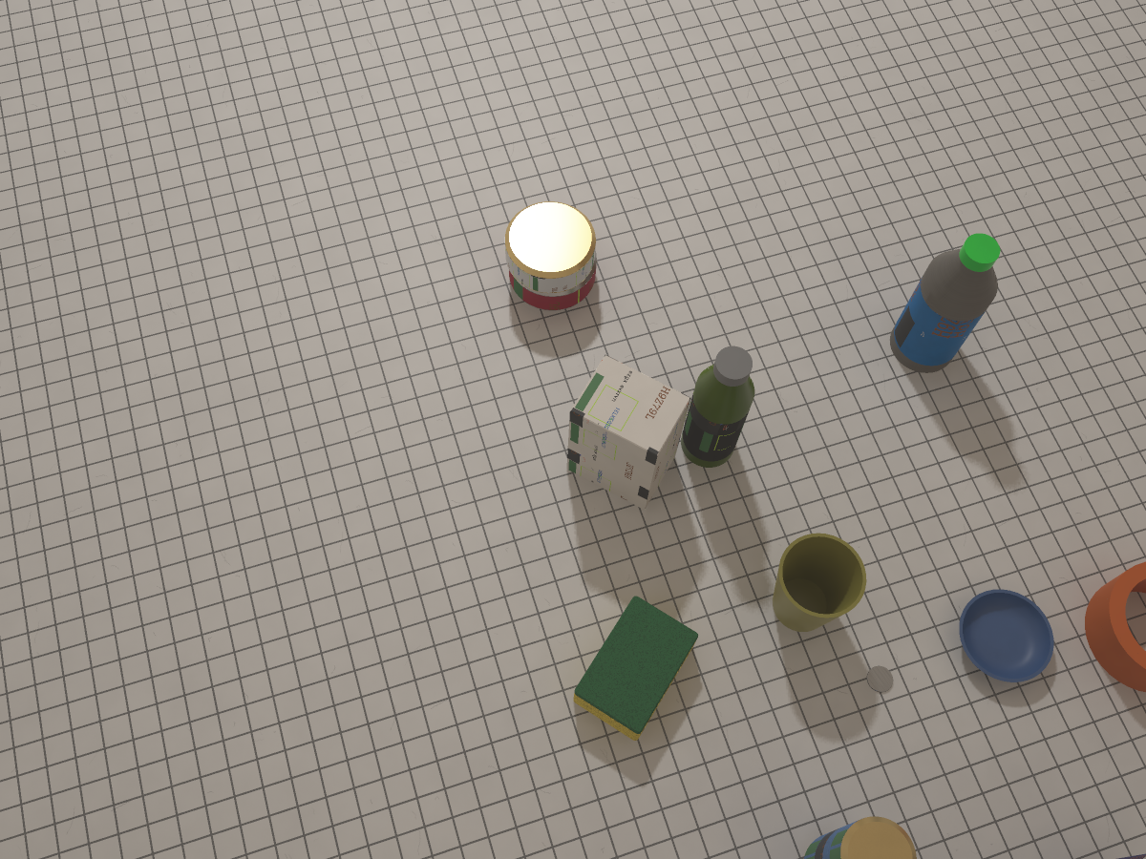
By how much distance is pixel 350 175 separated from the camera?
1.19 meters

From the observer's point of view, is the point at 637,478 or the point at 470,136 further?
the point at 470,136

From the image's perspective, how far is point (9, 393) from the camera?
1.08 metres

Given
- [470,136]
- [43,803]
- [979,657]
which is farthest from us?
[470,136]

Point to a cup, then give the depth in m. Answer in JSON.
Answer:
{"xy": [817, 581], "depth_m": 1.014}

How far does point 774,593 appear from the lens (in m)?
0.98

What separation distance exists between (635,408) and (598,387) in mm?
35

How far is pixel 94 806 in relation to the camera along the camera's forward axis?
0.93m

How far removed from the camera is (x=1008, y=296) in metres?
1.15

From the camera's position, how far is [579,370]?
3.622ft

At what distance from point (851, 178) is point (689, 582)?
1.550 ft

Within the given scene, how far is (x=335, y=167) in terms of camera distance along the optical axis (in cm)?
119.3

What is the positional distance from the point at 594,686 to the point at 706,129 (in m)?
0.61

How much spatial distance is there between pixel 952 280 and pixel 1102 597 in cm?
30.0

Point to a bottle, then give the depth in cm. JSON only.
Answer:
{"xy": [946, 305], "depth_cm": 100.8}

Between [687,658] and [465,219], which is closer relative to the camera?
[687,658]

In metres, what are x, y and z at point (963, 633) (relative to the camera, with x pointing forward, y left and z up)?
(0.994, -0.333, -0.174)

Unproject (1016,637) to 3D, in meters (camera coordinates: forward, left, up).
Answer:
(1.004, -0.383, -0.179)

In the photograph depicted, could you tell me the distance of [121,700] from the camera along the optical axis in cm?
96.6
